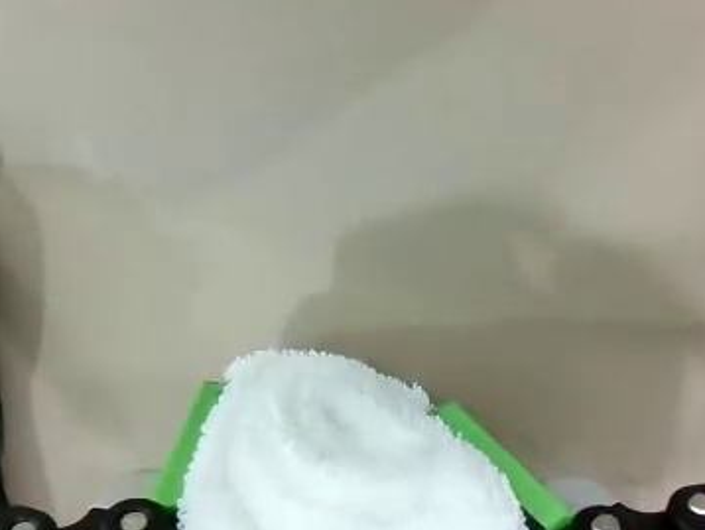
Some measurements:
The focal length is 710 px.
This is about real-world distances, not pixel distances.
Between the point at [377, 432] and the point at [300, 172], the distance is 6.8 cm.
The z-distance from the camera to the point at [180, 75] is 16.7 cm.
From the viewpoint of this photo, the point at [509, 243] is 14.3 cm away.
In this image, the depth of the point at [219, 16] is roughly 15.8 cm.
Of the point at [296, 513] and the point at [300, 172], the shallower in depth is the point at [296, 513].
